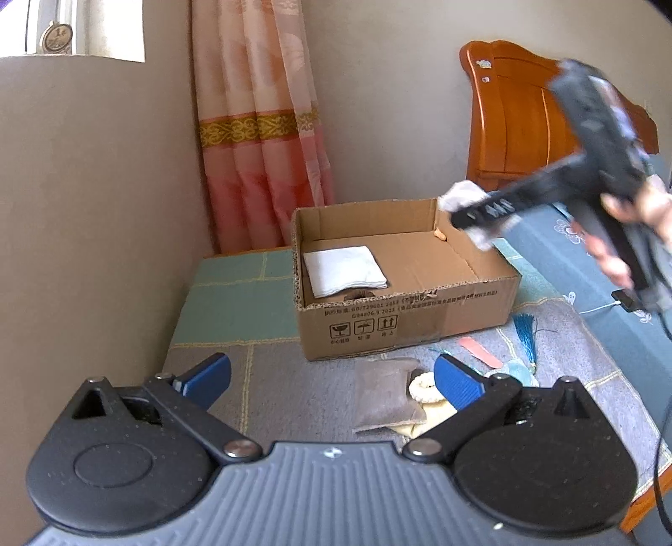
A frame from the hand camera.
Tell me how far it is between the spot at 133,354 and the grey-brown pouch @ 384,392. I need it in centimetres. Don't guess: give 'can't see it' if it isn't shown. 26.9
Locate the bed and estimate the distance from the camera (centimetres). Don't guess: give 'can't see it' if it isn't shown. 235,302, 41.9 cm
